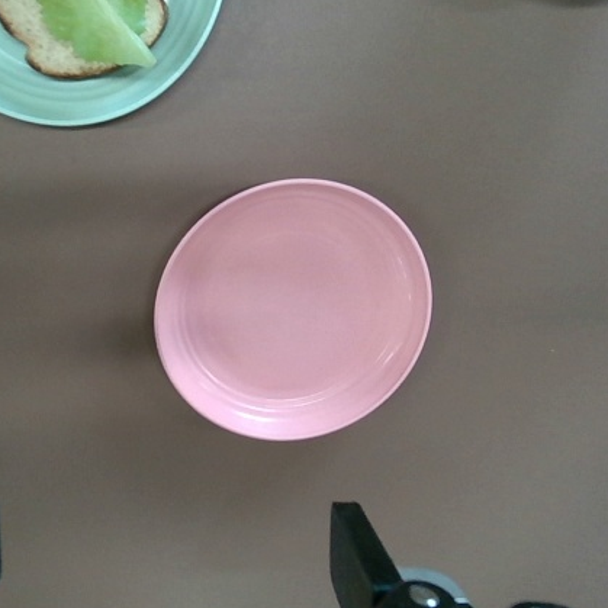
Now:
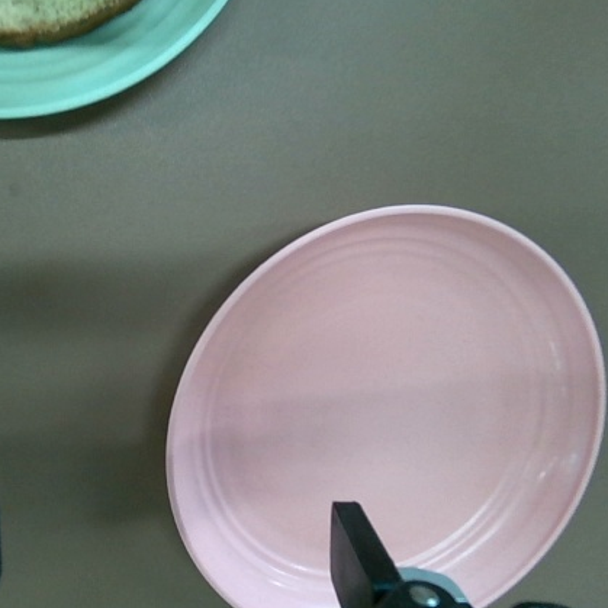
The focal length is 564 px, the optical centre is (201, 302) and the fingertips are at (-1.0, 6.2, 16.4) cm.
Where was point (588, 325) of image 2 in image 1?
[420, 257]
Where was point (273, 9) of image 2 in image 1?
[231, 52]
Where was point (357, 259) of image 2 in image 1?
[275, 207]
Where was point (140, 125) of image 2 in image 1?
[148, 123]
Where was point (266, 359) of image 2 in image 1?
[219, 264]
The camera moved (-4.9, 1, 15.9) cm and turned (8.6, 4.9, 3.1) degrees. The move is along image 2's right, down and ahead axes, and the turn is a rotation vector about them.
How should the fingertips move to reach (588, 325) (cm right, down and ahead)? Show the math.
Match in image 1: (420, 257)
Lens distortion: small
With the camera's turn undone = (420, 257) rotated by (-8.6, -4.9, -3.1) degrees = (365, 332)
Disparity in x = 365 - 588 = -223 px
Pixels from centre = 365 - 201 = 164 px
Depth = (focal length · move right - pixels from centre · move ahead) / disparity = (564 · (-4.9) - 164 · 15.9) / (-223) = (-2763.6 - 2607.6) / (-223) = -5371.2 / (-223) = 24.1 cm
Right of the camera ≈ 16.7 cm
Down from the camera ≈ 1.0 cm
From the fingertips = (right, down, depth) - fingertips = (16.7, 1.0, 24.1) - (-1.0, 6.2, 16.4) = (17.7, -5.2, 7.7) cm
Between the fingers? no
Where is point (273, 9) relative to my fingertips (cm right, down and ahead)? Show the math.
Match in image 1: (231, 52)
Lens distortion: small
With the camera's turn undone = (231, 52) rotated by (-8.6, -4.9, -3.1) degrees = (172, 148)
Disparity in y = 148 - 9 = 139 px
Pixels from centre = 148 - 302 = -154 px
Depth = (focal length · move down - pixels from centre · move ahead) / disparity = (564 · 1 - (-154) · 15.9) / 139 = (564 - (-2448.6)) / 139 = 3012.6 / 139 = 21.7 cm
Right of the camera = (x - centre x) · depth / focal length = (273 - 201) · 21.7 / 564 = 2.8 cm
Down from the camera = (y - centre y) · depth / focal length = (9 - 302) · 21.7 / 564 = -11.3 cm
From the fingertips = (right, down, depth) - fingertips = (2.8, -11.3, 21.7) - (-1.0, 6.2, 16.4) = (3.8, -17.5, 5.3) cm
Between the fingers? no
